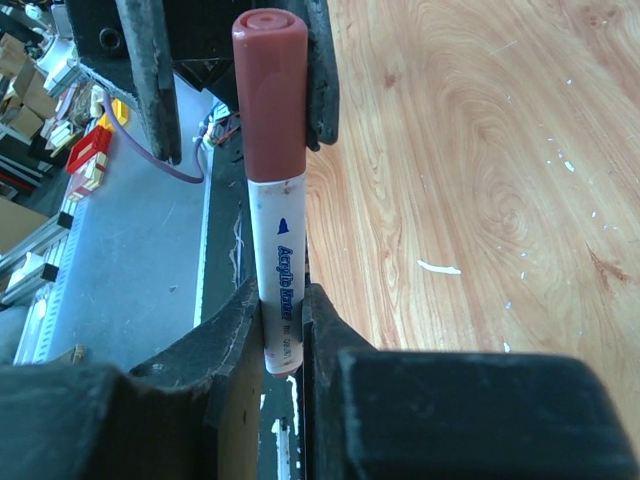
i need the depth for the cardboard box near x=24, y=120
about 380.5 centimetres
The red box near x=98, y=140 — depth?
about 82.7 centimetres
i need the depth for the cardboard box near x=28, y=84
about 367.3 centimetres
